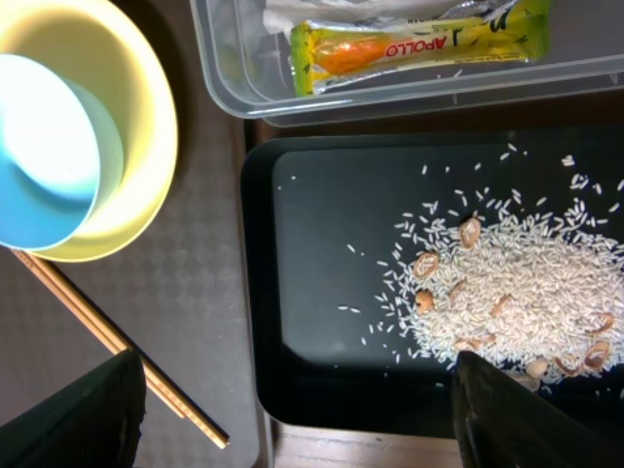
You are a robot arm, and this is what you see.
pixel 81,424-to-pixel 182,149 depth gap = 221 mm
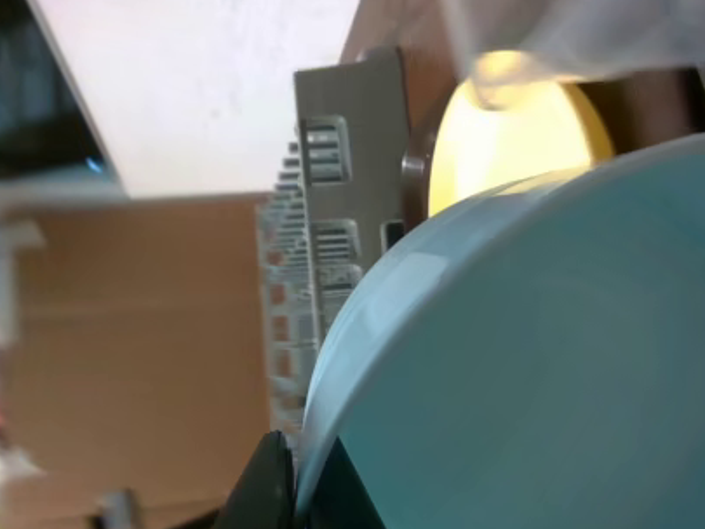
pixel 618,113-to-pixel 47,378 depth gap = 822 mm
